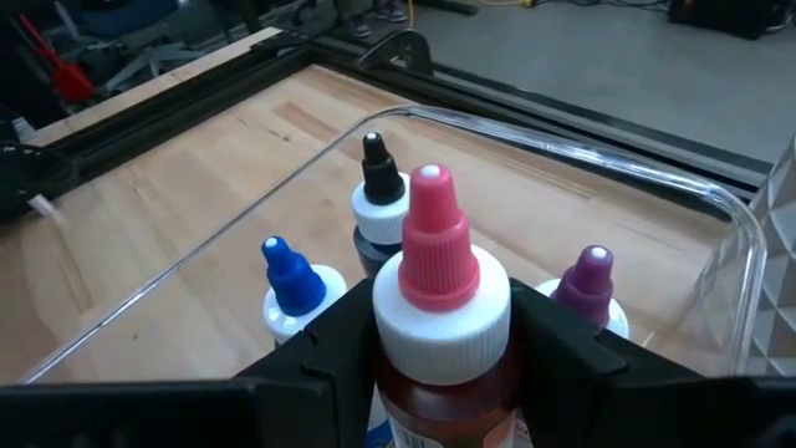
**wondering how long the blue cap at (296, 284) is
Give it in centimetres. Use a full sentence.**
Based on the photo, the length of the blue cap at (296, 284) is estimated at 2.4 centimetres.

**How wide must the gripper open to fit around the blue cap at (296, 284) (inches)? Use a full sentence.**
Width-wise, the blue cap at (296, 284) comes in at 0.5 inches.

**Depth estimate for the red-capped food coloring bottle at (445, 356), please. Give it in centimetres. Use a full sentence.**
The red-capped food coloring bottle at (445, 356) has a depth from the camera of 7.1 centimetres.

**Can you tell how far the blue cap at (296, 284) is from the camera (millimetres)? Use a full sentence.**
The blue cap at (296, 284) is at a depth of 113 millimetres.

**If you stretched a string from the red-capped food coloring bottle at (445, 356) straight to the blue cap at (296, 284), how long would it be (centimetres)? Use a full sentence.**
The distance of the red-capped food coloring bottle at (445, 356) from the blue cap at (296, 284) is about 5.7 centimetres.

